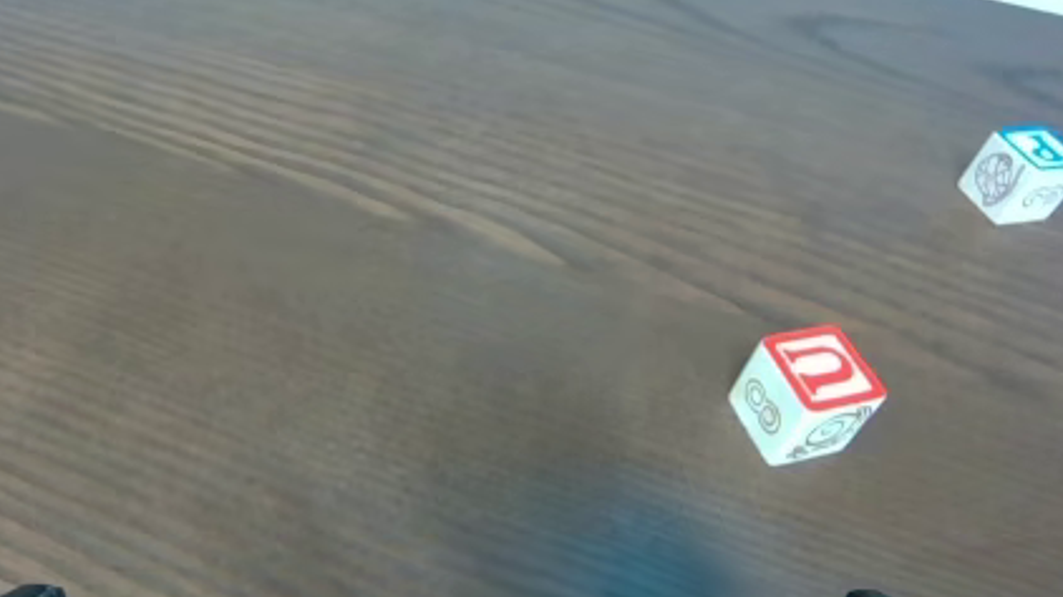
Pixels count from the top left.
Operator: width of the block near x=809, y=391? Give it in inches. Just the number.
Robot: 1.7
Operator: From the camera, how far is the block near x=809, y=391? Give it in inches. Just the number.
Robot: 9.8
